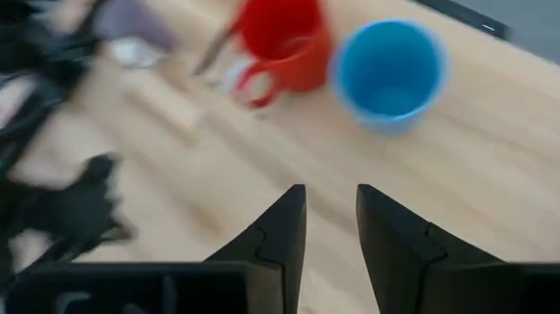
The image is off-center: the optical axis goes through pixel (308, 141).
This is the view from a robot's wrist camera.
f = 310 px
**Question:** Find x, y, z, in mm, such that the red mug is at the fingertip point plus (x, y, z) along the camera axes x forward, y left, z up.
**Answer:** 231, 39, 145

**Question:** How far is the cup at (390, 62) from the closed-fingertip point along each camera axis (x forward, y left, z up)? Report x, y, z in mm, measured from the fingertips.
**Answer:** 177, -67, 92

